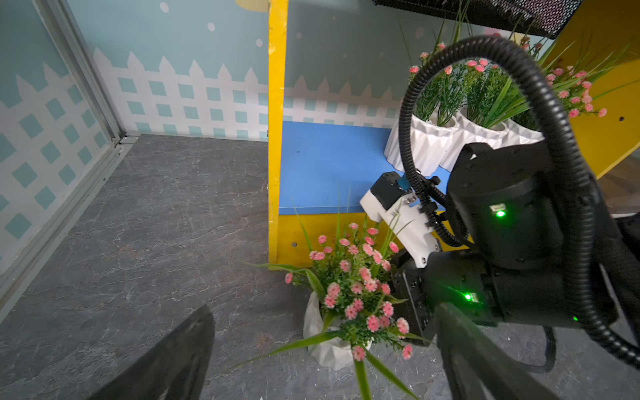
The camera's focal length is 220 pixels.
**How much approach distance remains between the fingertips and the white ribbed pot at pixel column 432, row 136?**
253 millimeters

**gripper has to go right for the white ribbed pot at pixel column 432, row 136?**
yes

